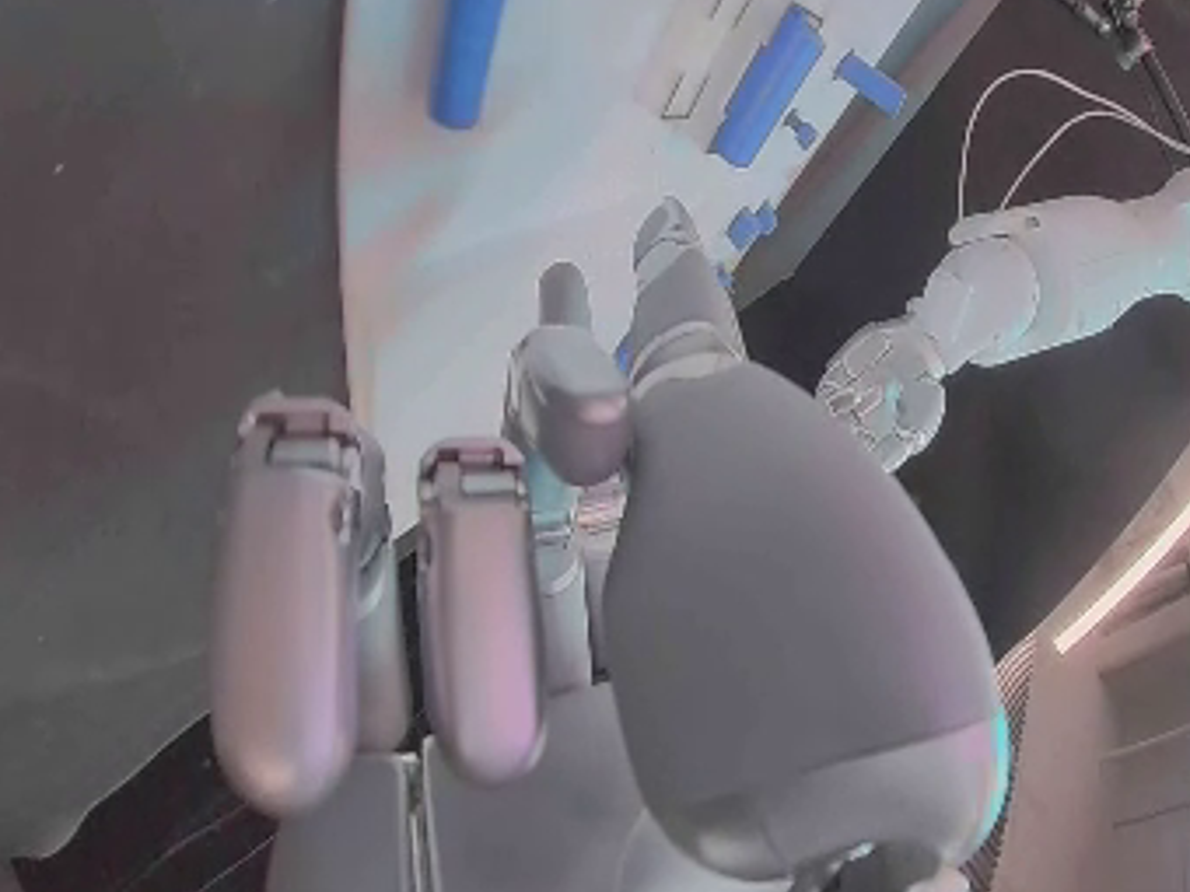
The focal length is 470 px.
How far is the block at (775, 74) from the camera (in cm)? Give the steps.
True span ≈ 6.5 cm
Opposite edges: (723, 159), (813, 14)
Span in pixels = √((813 − 723)² + (159 − 14)²) = 171 px
Distance = focal length × true span / span in pixels = 470 × 6.5 / 171 = 17.9 cm
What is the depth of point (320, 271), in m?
0.118
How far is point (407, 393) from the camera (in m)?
0.197
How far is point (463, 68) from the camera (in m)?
0.091
